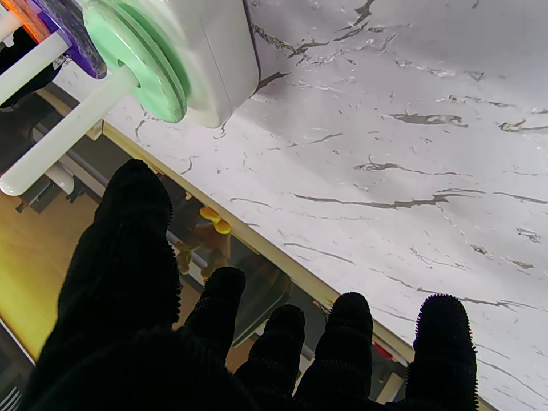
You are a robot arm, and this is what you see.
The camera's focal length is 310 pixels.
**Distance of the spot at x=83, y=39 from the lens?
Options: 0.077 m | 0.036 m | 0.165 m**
0.165 m

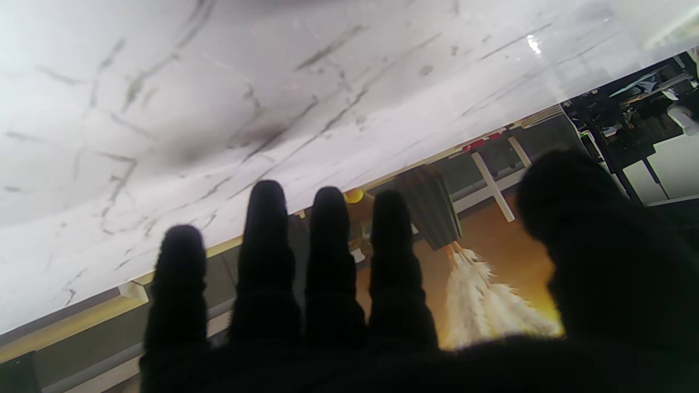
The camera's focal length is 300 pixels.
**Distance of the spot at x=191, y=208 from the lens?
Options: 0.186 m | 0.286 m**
0.186 m

